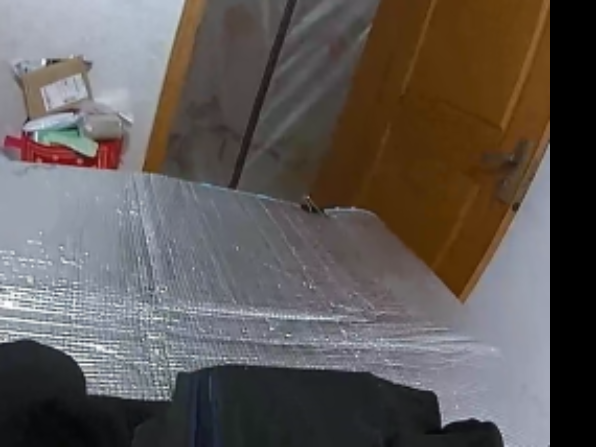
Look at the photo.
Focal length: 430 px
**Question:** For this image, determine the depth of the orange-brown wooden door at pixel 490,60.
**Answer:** 111.2 centimeters.

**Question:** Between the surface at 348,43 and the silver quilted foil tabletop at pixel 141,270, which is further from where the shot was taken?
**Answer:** The surface at 348,43.

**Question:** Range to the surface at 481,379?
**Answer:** 46.4 centimeters.

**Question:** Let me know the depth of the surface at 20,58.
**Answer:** 111.0 centimeters.

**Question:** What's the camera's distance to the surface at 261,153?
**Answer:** 191.6 centimeters.

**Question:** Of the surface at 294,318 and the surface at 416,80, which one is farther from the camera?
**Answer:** The surface at 416,80.

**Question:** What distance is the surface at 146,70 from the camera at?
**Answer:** 129.8 centimeters.

